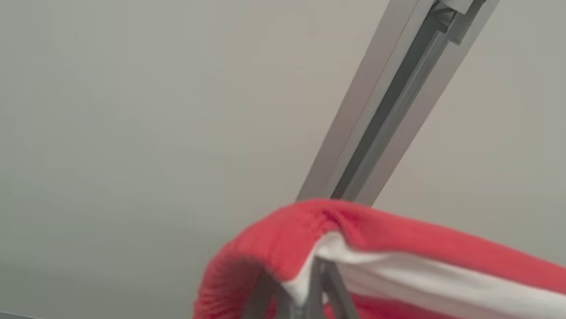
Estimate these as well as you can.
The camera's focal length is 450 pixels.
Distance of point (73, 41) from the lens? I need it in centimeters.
The depth is 27.8cm.
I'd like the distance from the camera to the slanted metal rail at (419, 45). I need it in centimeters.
29.8cm, roughly.
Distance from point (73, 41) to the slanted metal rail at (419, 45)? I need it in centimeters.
They're about 21.2cm apart.
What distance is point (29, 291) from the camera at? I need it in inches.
15.2in, roughly.
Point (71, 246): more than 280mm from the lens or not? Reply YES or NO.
YES
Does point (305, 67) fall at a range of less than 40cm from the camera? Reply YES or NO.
YES
